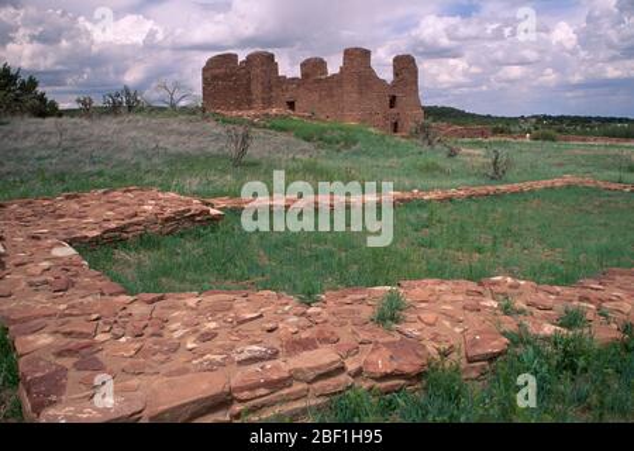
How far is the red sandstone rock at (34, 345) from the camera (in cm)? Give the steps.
Opposite edges: (15, 350), (54, 337)
Physical size ≈ 25.1 cm
Size in pixels = √((54 - 15)² + (350 - 337)²) = 41 px
Focal length ≈ 500 px
Depth = focal length · physical size / size in pixels = 500 · 25.1 / 41 = 306.1 cm
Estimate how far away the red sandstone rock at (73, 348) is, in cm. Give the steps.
Opposite edges: (52, 353), (98, 348)
Physical size ≈ 26.9 cm
Size in pixels = √((98 - 52)² + (353 - 348)²) = 46 px
Depth = focal length · physical size / size in pixels = 500 · 26.9 / 46 = 292.4 cm
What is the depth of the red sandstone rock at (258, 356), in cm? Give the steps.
Opposite edges: (233, 358), (277, 349)
Physical size ≈ 26.2 cm
Size in pixels = √((277 - 233)² + (358 - 349)²) = 45 px
Depth = focal length · physical size / size in pixels = 500 · 26.2 / 45 = 291.1 cm
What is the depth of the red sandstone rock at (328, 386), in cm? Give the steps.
Opposite edges: (309, 393), (353, 379)
Physical size ≈ 25.0 cm
Size in pixels = √((353 - 309)² + (393 - 379)²) = 46 px
Depth = focal length · physical size / size in pixels = 500 · 25.0 / 46 = 271.7 cm
